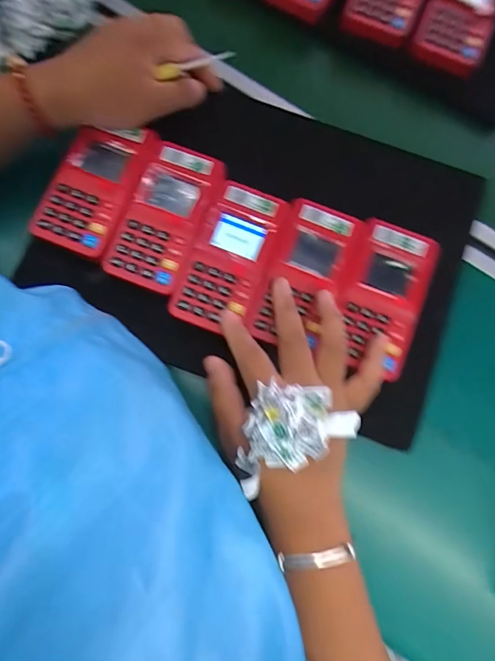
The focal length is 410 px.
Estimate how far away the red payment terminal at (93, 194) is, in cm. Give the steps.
Endpoints: (139, 129), (78, 255)
True span ≈ 11.2 cm
Span in the image = √((139 - 78)² + (255 - 129)²) = 140 px
Distance from the camera = focal length × true span / span in the image = 410 × 11.2 / 140 = 32.8 cm
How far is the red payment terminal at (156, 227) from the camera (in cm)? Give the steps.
Endpoints: (195, 152), (133, 284)
True span ≈ 11.7 cm
Span in the image = √((195 - 133)² + (284 - 152)²) = 146 px
Distance from the camera = focal length × true span / span in the image = 410 × 11.7 / 146 = 32.9 cm
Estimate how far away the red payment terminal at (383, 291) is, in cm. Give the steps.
Endpoints: (400, 227), (353, 368)
True span ≈ 11.7 cm
Span in the image = √((400 - 353)² + (368 - 227)²) = 149 px
Distance from the camera = focal length × true span / span in the image = 410 × 11.7 / 149 = 32.2 cm
